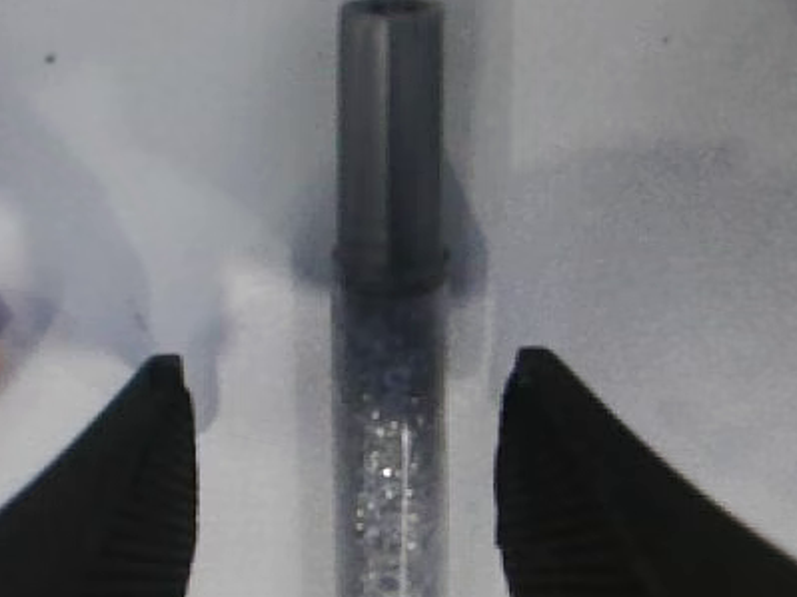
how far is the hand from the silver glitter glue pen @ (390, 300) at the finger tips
approximately 0.6 in
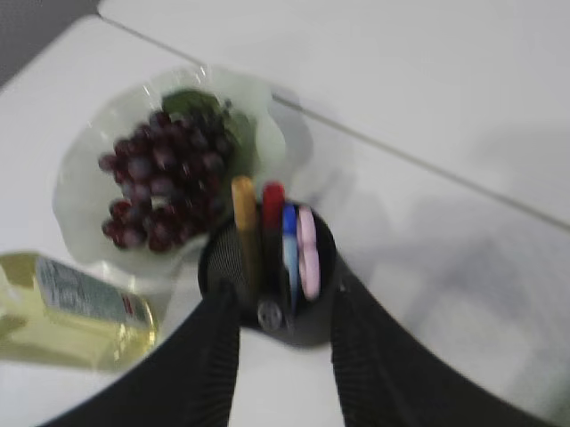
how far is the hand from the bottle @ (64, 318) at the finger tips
approximately 8.3 in
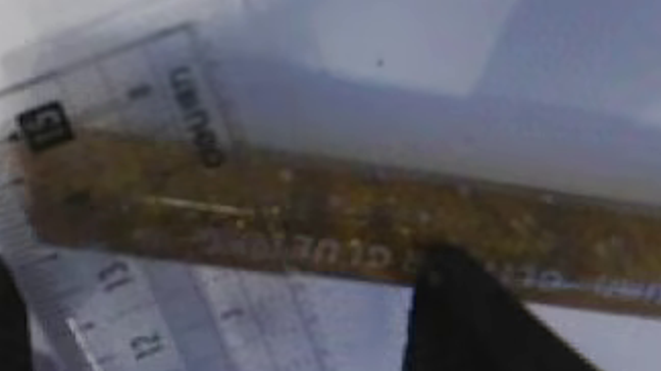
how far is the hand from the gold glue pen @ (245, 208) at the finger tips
approximately 0.4 in
